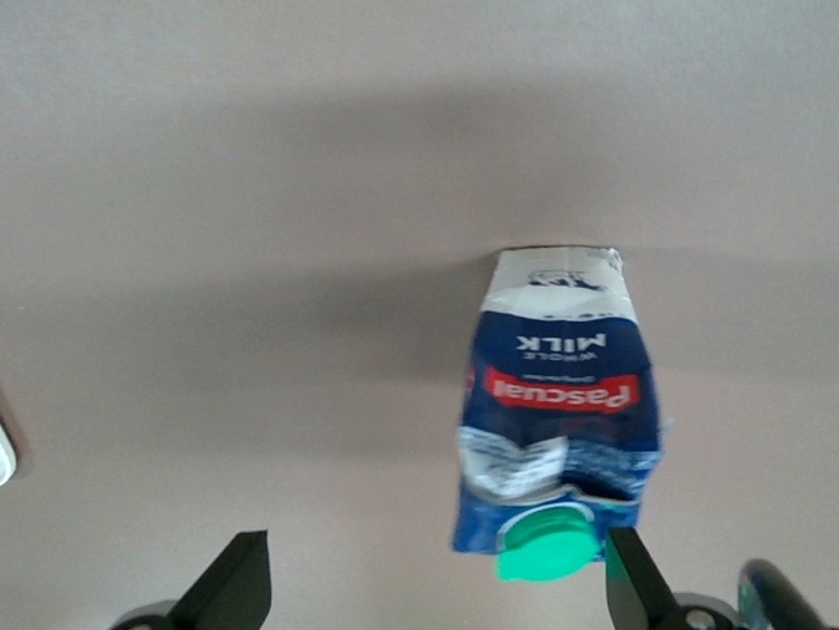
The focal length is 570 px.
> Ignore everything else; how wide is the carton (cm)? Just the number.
6.8
